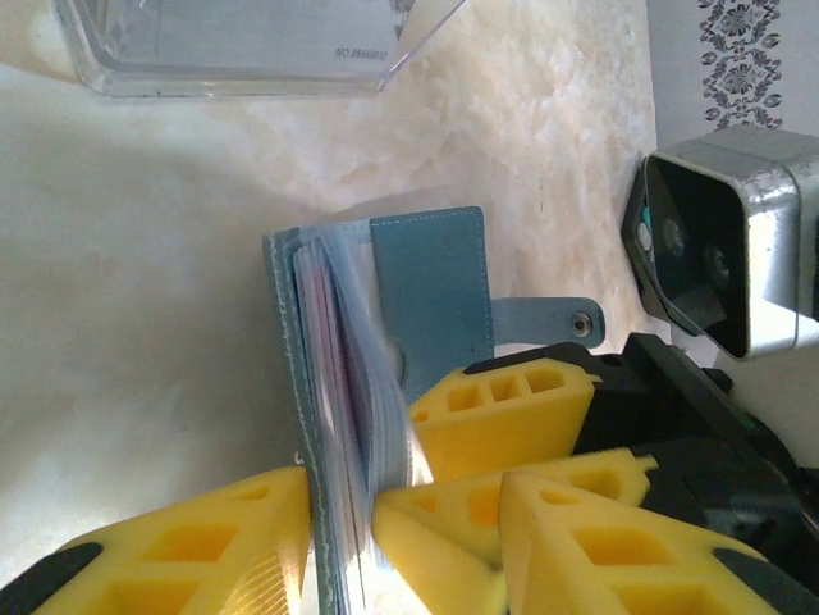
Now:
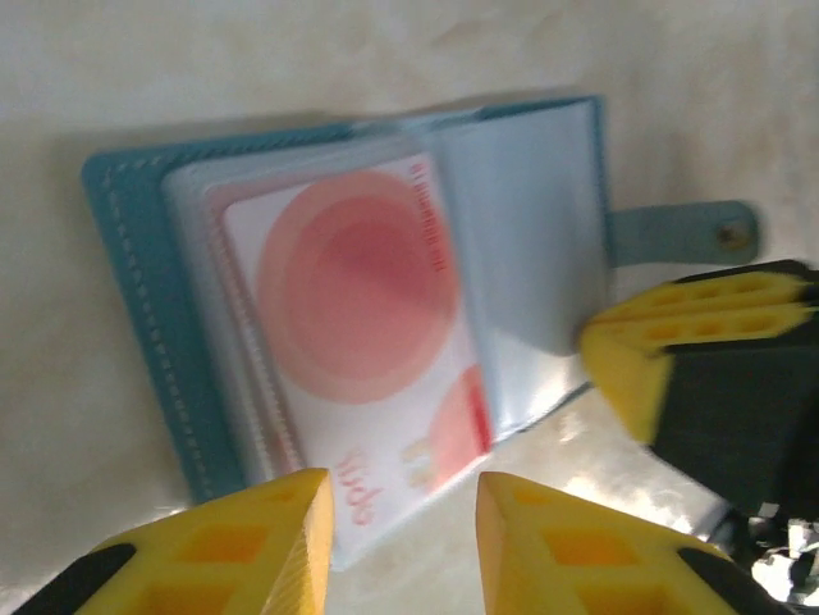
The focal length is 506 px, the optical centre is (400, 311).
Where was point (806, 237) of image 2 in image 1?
[613, 329]
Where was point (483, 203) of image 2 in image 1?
[379, 307]
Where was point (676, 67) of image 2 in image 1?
[516, 200]
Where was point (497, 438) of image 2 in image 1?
hidden
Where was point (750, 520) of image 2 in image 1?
hidden
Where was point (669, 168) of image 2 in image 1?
[515, 276]
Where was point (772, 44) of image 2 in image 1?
[579, 185]
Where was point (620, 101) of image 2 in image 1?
hidden
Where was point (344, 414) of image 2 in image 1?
hidden
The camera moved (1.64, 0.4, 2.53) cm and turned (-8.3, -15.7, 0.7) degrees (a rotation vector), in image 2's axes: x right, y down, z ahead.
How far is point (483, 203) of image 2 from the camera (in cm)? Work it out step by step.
In image 1: (379, 307)
Lens distortion: small
Corrected for the turn = (379, 307) rotated by (8.3, 15.7, -0.7) degrees = (520, 231)
Disparity in x = 520 - 483 = 37 px
Pixels from centre = 520 - 400 = 120 px
Depth = (focal length * move right - pixels from centre * move ahead) / disparity = (506 * 1.64 - 120 * 2.53) / 37 = (829.84 - 303.6) / 37 = 526.24 / 37 = 14.2 cm
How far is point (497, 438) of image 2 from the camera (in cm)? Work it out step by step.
In image 1: hidden, so can't triangulate
Depth by eye ≈ 15.2 cm
